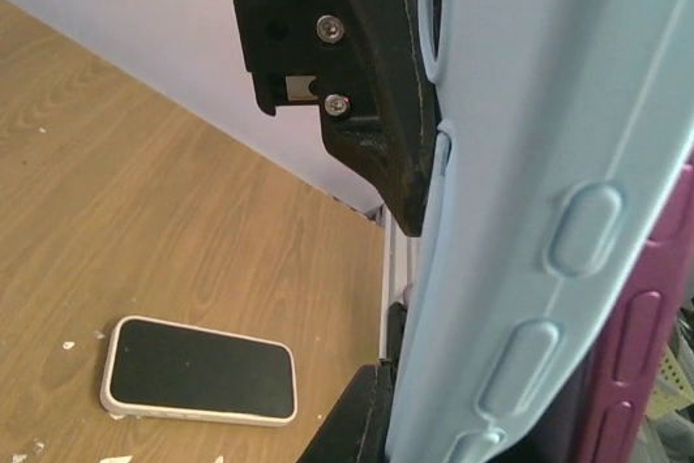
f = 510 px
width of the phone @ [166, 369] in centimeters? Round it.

7

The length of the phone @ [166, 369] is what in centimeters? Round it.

15

